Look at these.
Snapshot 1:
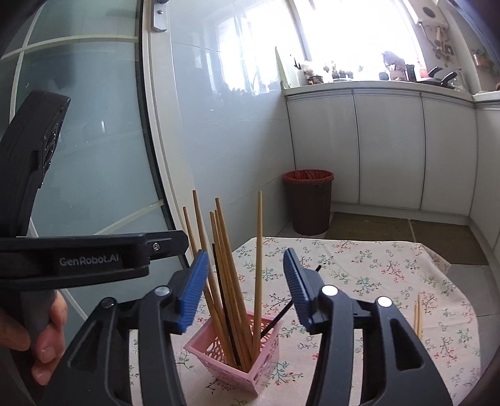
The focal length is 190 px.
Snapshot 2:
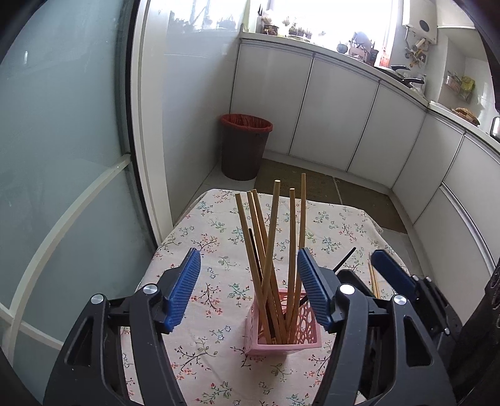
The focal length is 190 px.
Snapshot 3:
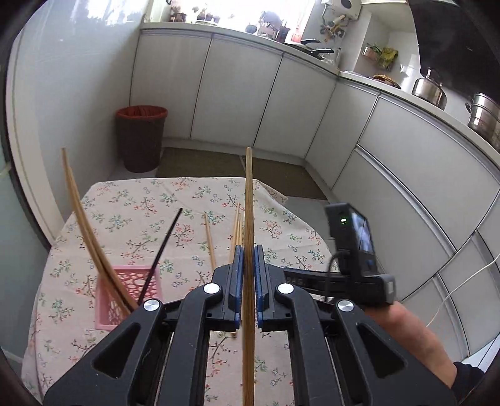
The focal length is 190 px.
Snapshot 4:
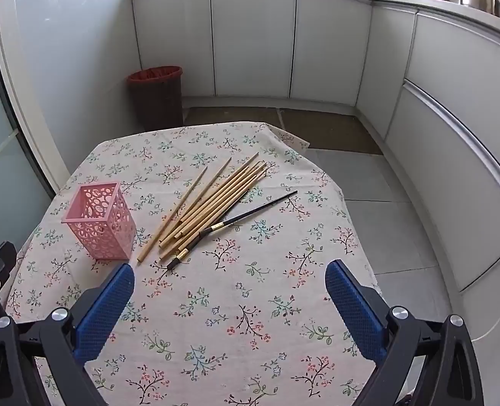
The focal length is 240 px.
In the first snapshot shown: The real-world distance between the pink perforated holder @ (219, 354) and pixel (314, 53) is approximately 198.6 centimetres.
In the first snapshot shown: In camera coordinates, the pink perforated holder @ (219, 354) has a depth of 18.8 centimetres.
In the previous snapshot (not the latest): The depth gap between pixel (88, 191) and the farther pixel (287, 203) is 65.3 centimetres.
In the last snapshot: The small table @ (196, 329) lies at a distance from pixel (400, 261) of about 66.0 centimetres.
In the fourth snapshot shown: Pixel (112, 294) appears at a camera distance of 8.0 centimetres.
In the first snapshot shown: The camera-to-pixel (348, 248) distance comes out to 38.6 centimetres.
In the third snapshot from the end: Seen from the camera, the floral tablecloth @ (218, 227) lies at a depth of 40.3 centimetres.
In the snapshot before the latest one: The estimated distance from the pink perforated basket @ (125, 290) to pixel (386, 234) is 90.6 centimetres.
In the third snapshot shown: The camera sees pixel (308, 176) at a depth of 130.2 centimetres.
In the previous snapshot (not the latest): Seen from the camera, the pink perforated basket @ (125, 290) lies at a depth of 16.7 centimetres.
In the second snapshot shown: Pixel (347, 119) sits 92.5 centimetres from the camera.
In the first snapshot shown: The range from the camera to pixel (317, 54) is 122.1 centimetres.
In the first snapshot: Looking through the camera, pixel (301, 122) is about 100.6 centimetres away.
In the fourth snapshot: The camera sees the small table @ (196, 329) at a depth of 26.2 centimetres.
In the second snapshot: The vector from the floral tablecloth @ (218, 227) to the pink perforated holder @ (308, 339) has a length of 28.2 centimetres.
